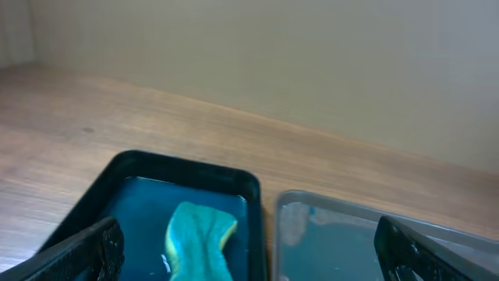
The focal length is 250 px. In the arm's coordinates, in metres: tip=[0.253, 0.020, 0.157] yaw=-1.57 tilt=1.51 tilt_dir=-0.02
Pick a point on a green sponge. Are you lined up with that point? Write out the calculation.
Green sponge: at (199, 242)
Spot straight below the gripper: below the picture
Error right in the picture ≈ -0.016 m
Error up in the picture ≈ 0.096 m
Picture right, in the arm's axes = (cos(yaw), sin(yaw)) = (cos(-1.57), sin(-1.57)) = (0.001, -1.000)
Picture up, in the arm's axes = (-sin(yaw), cos(yaw)) = (1.000, 0.001)
Move = error right × picture right + error up × picture up = -0.016 × (0.001, -1.000) + 0.096 × (1.000, 0.001) = (0.096, 0.016) m
New position = tip + move = (0.253, 0.020) + (0.096, 0.016) = (0.349, 0.036) m
Distance to move = √(0.096² + 0.016²) = 0.097 m
Lined up (within 0.02 m)? 0.097 ≥ 0.02, so no
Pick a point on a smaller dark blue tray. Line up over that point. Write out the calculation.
Smaller dark blue tray: at (187, 168)
Spot straight below the gripper: below the picture
Error right in the picture ≈ -0.051 m
Error up in the picture ≈ 0.206 m
Picture right, in the arm's axes = (cos(yaw), sin(yaw)) = (cos(-1.57), sin(-1.57)) = (0.001, -1.000)
Picture up, in the arm's axes = (-sin(yaw), cos(yaw)) = (1.000, 0.001)
Move = error right × picture right + error up × picture up = -0.051 × (0.001, -1.000) + 0.206 × (1.000, 0.001) = (0.206, 0.051) m
New position = tip + move = (0.253, 0.020) + (0.206, 0.051) = (0.459, 0.071) m
Distance to move = √(0.206² + 0.051²) = 0.212 m
Lined up to begin with (within 0.02 m)? 0.212 ≥ 0.02, so no
